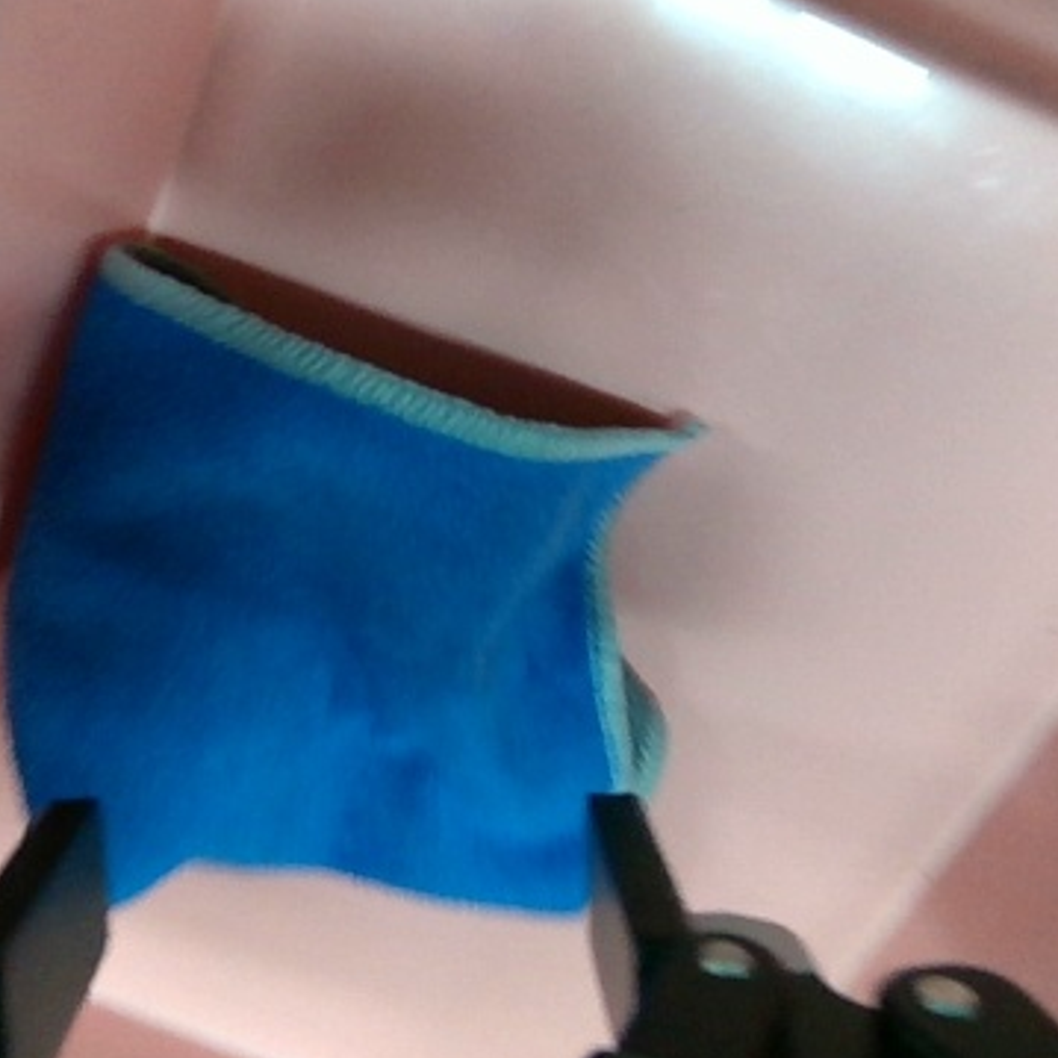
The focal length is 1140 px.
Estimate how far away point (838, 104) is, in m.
0.200
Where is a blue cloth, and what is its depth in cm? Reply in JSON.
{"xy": [313, 638], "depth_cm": 21.6}
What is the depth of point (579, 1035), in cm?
28.9
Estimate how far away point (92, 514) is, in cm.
20.7
